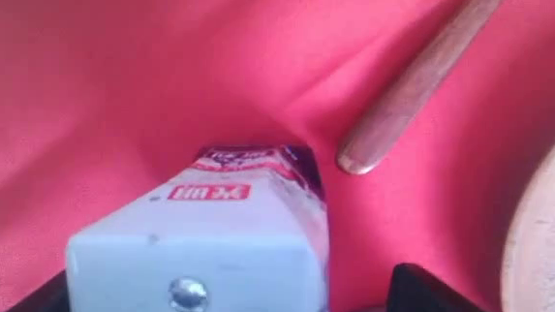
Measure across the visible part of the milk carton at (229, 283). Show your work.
Physical size ≈ 4.5 cm
Edge pixels: (68, 290), (326, 279)
Size in the image = √((326 - 68)² + (290 - 279)²) = 258 px
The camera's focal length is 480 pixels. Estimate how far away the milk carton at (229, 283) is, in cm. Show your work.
Distance = focal length · physical size / size in the image = 480 · 4.5 / 258 = 8.4 cm
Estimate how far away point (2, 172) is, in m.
0.19
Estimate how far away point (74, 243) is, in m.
0.08
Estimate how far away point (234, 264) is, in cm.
8.0
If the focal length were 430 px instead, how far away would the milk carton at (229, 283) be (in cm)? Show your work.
Distance = focal length · physical size / size in the image = 430 · 4.5 / 258 = 7.5 cm
